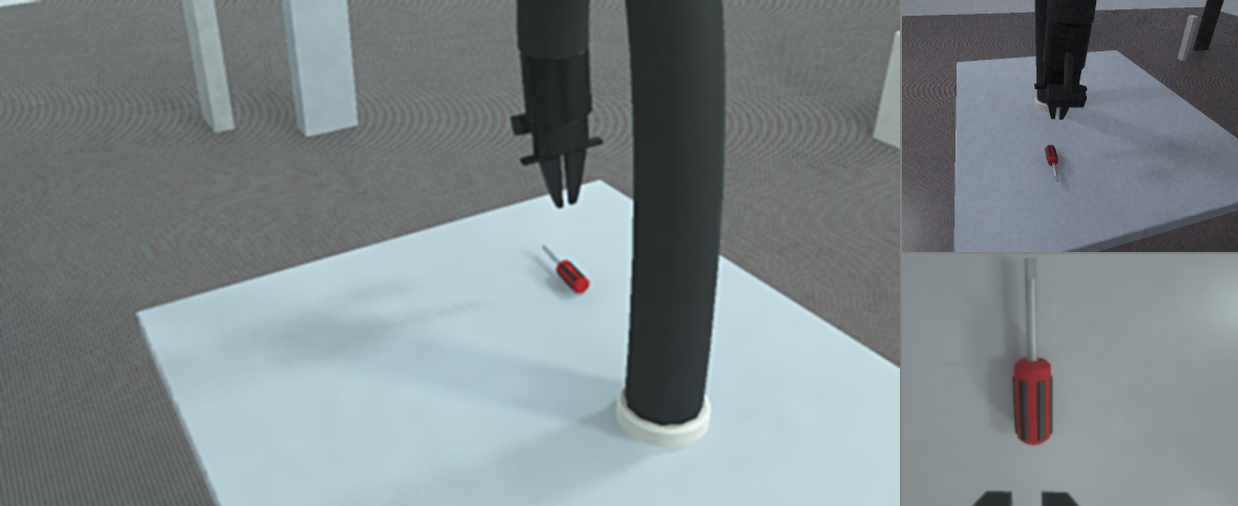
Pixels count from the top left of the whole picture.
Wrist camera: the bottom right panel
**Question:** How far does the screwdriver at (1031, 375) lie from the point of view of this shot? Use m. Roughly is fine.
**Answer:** roughly 0.16m

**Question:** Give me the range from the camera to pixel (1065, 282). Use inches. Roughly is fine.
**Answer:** roughly 7in

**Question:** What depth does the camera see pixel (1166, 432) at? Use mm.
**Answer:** roughly 220mm

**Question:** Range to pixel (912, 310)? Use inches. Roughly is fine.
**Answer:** roughly 6in

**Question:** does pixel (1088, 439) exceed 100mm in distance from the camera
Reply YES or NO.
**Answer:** YES

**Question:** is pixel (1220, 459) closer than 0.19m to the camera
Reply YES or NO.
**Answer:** NO

